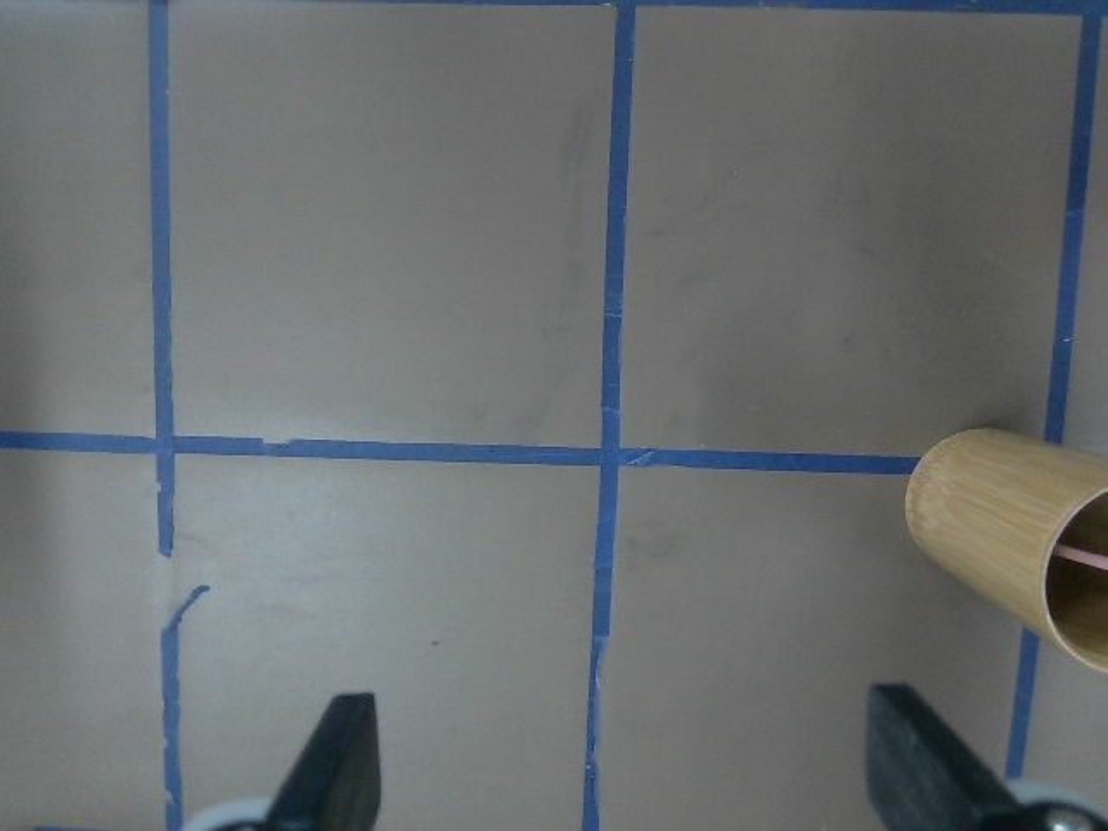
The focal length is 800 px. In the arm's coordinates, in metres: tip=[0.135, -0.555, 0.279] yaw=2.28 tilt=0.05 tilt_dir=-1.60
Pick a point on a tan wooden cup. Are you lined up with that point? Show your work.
Tan wooden cup: at (994, 494)
Spot straight below the gripper: (599, 490)
Error right in the picture ≈ 0.174 m
Error up in the picture ≈ 0.010 m
Picture right, in the arm's axes = (cos(yaw), sin(yaw)) = (cos(2.28), sin(2.28)) = (-0.651, 0.759)
Picture up, in the arm's axes = (-sin(yaw), cos(yaw)) = (-0.759, -0.651)
Move = error right × picture right + error up × picture up = 0.174 × (-0.651, 0.759) + 0.010 × (-0.759, -0.651) = (-0.121, 0.126) m
New position = tip + move = (0.135, -0.555) + (-0.121, 0.126) = (0.014, -0.429) m
Length of the move = √((-0.121)² + 0.126²) = 0.175 m
Lined up (within 0.02 m)? 0.175 ≥ 0.02, so no
